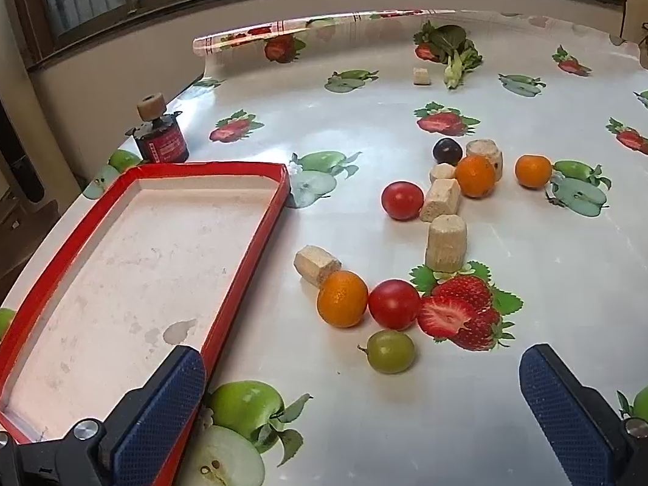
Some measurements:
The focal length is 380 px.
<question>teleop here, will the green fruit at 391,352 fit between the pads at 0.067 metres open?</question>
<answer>yes</answer>
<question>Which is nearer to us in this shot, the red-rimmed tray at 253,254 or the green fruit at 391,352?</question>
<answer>green fruit</answer>
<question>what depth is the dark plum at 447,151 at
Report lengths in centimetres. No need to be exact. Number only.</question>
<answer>34</answer>
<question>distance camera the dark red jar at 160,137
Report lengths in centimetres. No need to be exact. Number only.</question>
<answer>37</answer>
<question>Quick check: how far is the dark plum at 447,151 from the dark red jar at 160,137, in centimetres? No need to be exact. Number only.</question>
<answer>32</answer>
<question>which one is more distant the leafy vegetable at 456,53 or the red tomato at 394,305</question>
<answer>leafy vegetable</answer>
